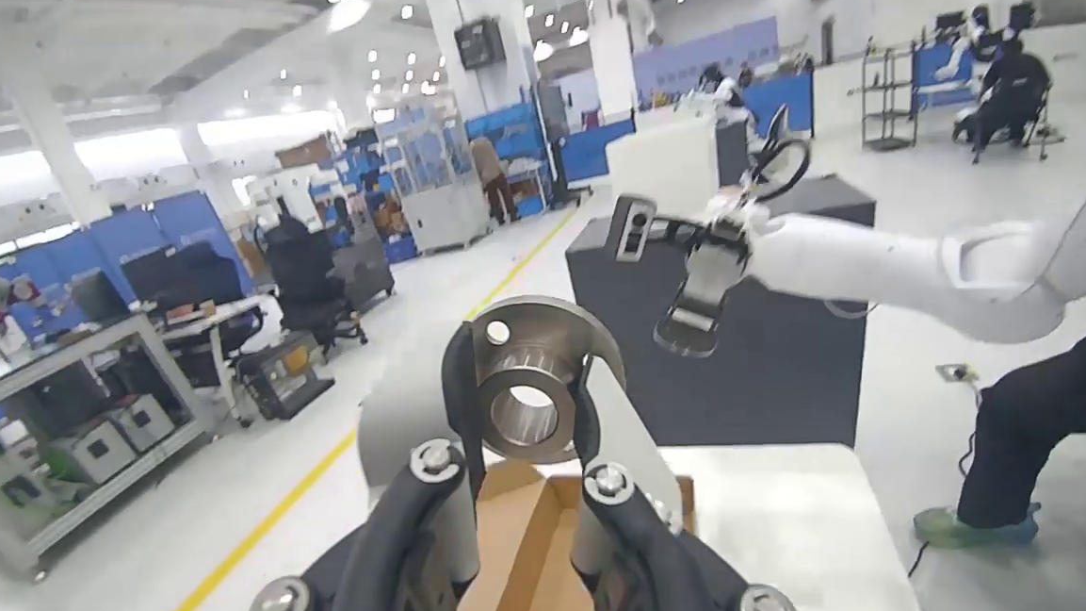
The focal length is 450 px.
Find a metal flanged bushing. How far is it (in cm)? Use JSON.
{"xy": [534, 345], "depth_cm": 13.2}
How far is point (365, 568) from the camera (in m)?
0.072
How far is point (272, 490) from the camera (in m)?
2.248
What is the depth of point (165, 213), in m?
4.577
